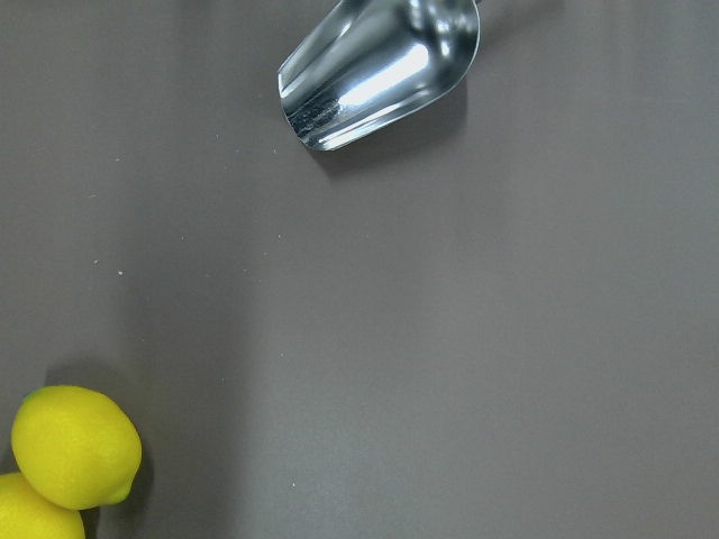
Estimate the real-world distance between the metal scoop at (380, 58) and the lemon at (75, 444). No need to be exact. Reply in plain English. Answer: As the crow flies, the metal scoop at (380, 58) to the lemon at (75, 444) is 32 centimetres.
the lemon at (75, 444), width
No need to be exact. Reply in plain English. Answer: Measured across, the lemon at (75, 444) comes to 8 centimetres.
How far off is the metal scoop from whoever took this picture? No need to be exact. Reply in plain English. Answer: The metal scoop sits 36 centimetres from the camera.
